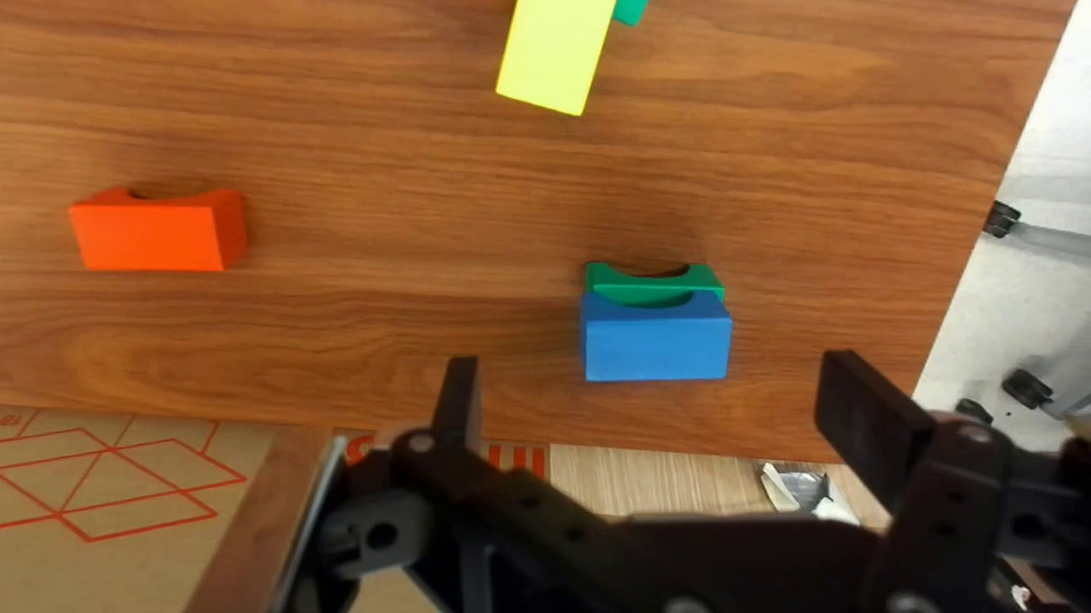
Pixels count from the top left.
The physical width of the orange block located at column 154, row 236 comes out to 3.3 centimetres.
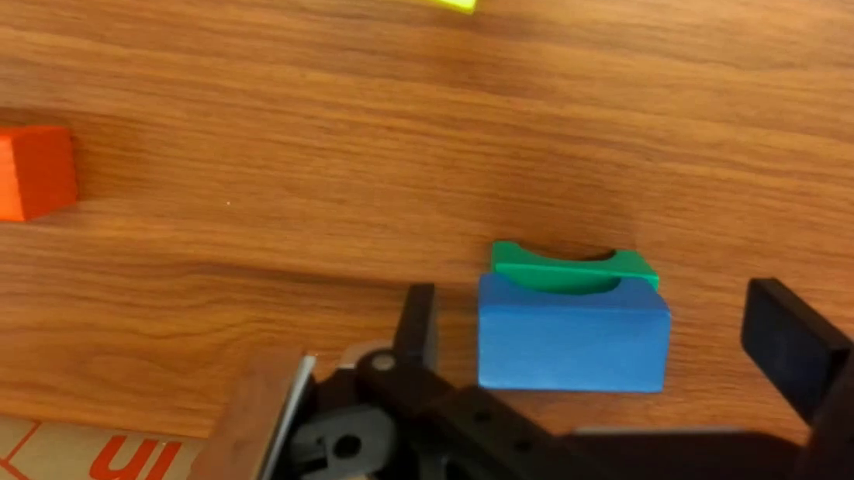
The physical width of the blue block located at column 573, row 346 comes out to 3.4 centimetres.
